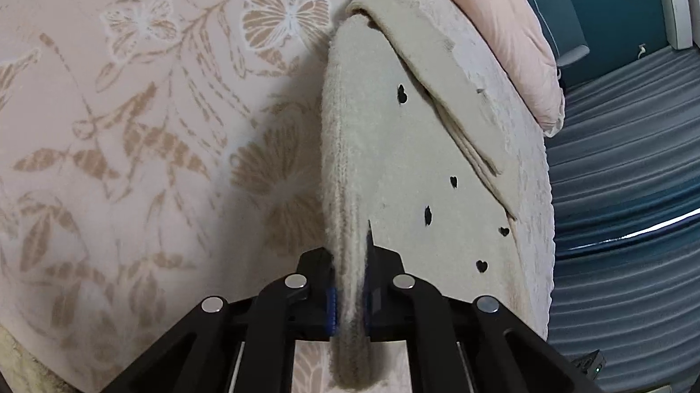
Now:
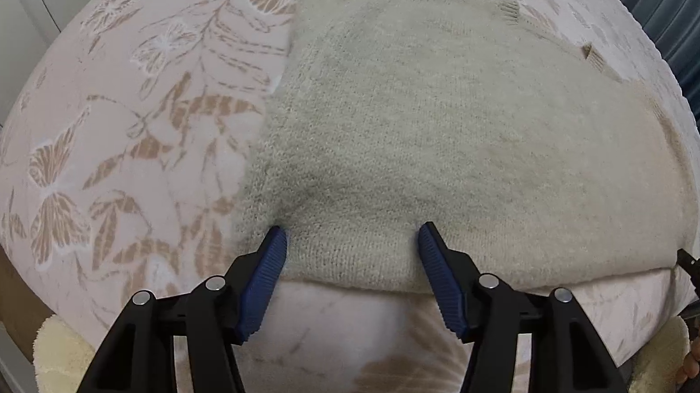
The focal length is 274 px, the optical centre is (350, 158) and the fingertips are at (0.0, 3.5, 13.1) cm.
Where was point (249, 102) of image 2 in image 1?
[202, 161]
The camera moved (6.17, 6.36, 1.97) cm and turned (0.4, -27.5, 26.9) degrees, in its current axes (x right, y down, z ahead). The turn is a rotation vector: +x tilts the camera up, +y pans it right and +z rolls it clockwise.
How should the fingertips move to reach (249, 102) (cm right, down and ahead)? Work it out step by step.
In image 1: (202, 161)
Lens distortion: large, but it has little effect on this depth
Without the rotation = (202, 161) rotated by (-0.4, 27.5, -26.9) degrees = (357, 193)
Shift in x = 357 - 249 = 108 px
Pixels from centre = 357 - 350 = 7 px
Depth = (focal length * move right - pixels from centre * move ahead) / shift = (274 * 6.17 - 7 * 1.97) / 108 = (1690.58 - 13.79) / 108 = 1676.79 / 108 = 15.5 cm
Right of the camera ~ -6.1 cm
Down from the camera ~ -3.4 cm
Offset = (right, down, depth) - fingertips = (-6.1, -3.4, 15.5) - (0.0, 3.5, 13.1) = (-6.1, -6.9, 2.4) cm
Between the fingers? no
